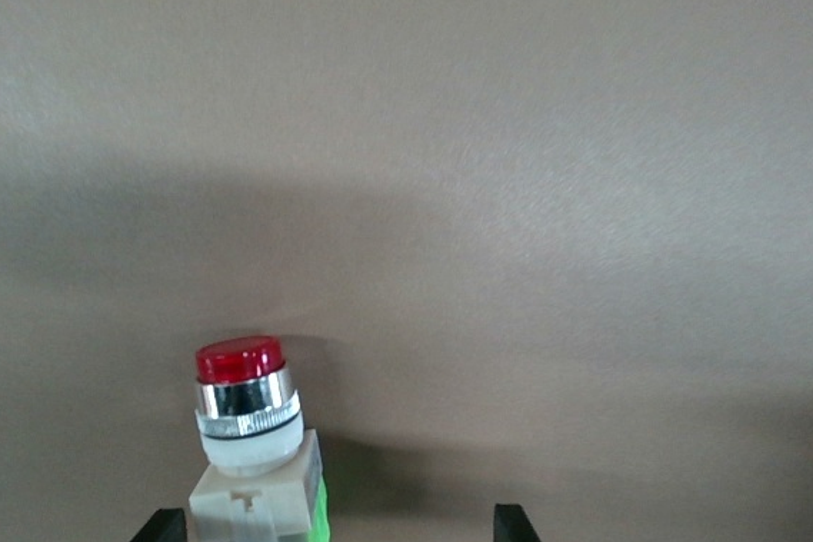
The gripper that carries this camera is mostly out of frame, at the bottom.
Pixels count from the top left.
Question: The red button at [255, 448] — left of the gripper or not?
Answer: yes

